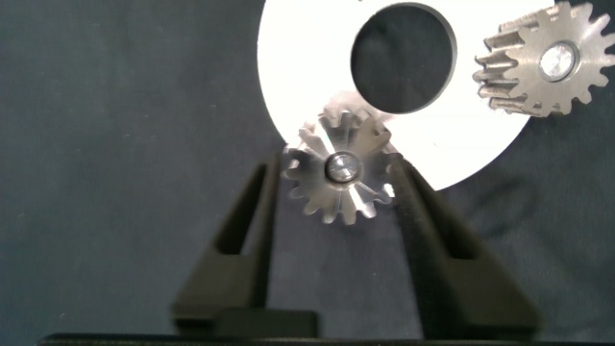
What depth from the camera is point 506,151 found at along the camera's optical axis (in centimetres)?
16.5

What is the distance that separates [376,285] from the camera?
18.9cm

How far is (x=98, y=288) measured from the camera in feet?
0.64

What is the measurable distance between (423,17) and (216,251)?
0.14m

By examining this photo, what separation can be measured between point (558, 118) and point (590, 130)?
18 millimetres

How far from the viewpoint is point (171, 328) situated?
0.20m

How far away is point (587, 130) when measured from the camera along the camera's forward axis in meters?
0.16

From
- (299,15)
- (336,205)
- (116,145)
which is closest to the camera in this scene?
(336,205)

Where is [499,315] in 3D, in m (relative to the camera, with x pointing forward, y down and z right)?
(0.066, 0.031, 0.041)

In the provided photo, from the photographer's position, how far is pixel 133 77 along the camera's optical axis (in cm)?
15.9

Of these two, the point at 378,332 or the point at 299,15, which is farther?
the point at 378,332

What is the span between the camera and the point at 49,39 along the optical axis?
0.16 m

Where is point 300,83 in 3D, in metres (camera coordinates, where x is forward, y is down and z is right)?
(0.155, -0.045, -0.003)

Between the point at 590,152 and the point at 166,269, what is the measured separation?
9.75 inches

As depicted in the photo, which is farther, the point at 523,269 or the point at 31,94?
the point at 523,269

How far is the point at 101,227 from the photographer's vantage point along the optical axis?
0.599 feet

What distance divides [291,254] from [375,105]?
0.319ft

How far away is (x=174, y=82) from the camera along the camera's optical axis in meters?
0.16

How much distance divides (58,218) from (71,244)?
0.02 meters

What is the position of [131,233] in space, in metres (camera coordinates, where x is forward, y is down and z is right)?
(0.183, 0.036, -0.104)

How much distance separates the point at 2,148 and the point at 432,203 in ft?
0.73

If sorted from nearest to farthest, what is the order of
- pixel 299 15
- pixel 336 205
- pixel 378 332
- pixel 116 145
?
pixel 336 205 < pixel 299 15 < pixel 116 145 < pixel 378 332
